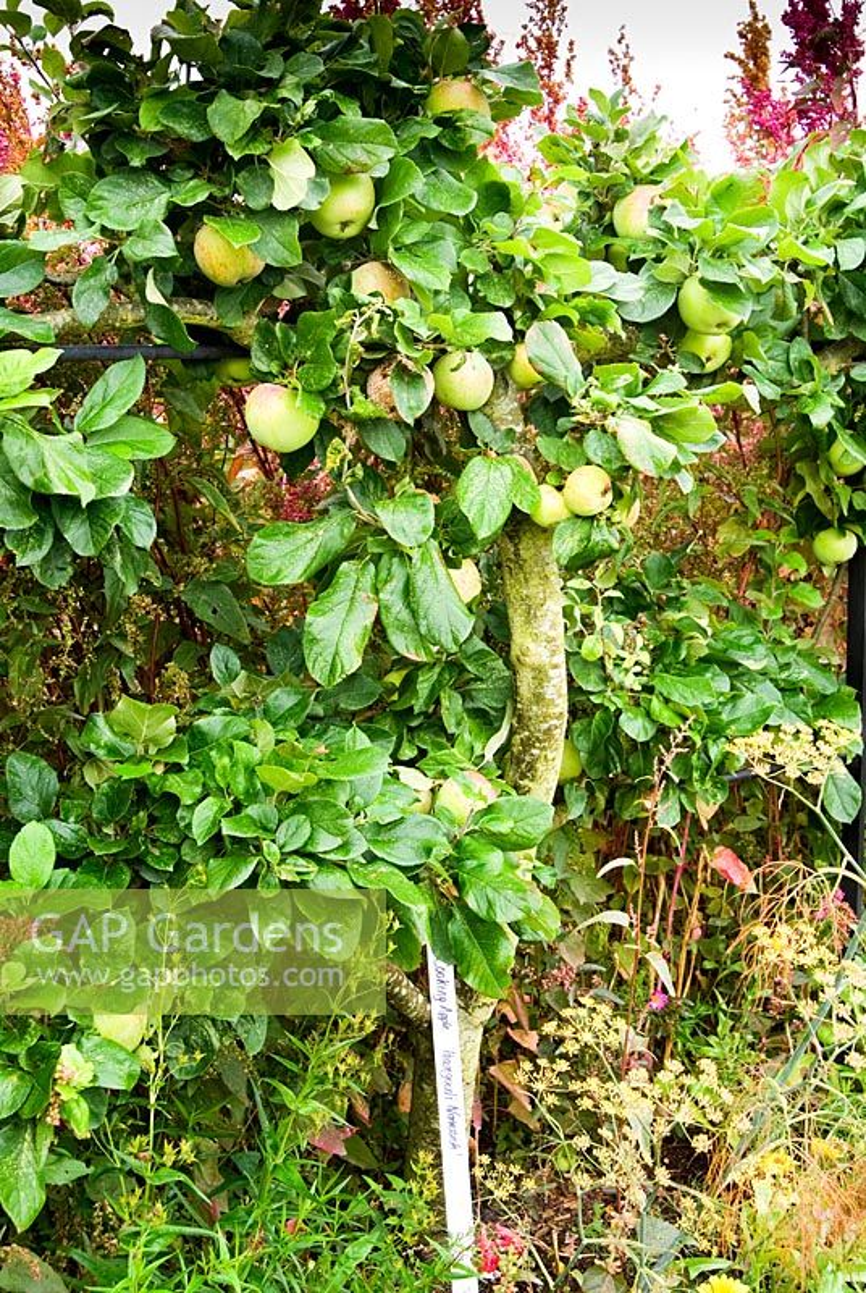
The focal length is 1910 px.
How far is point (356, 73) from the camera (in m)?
1.798
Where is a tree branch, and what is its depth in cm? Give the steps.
Position in the image: (138, 320)
Edge pixels: (29, 319), (256, 320)
Apparent size = sqrt((256 - 29)^2 + (320 - 319)^2) = 227 px
Actual size: about 21.5 cm
Depth = focal length * actual size / apparent size = 1910 * 21.5 / 227 = 180.9 cm
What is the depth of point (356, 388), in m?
1.792
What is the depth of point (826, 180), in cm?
227.3
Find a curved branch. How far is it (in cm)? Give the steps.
Position in the image: (535, 658)
Edge pixels: (525, 519), (545, 800)
Apparent size = sqrt((545 - 525)^2 + (800 - 519)^2) = 282 px
Actual size: about 31.0 cm
Depth = focal length * actual size / apparent size = 1910 * 31.0 / 282 = 210.0 cm
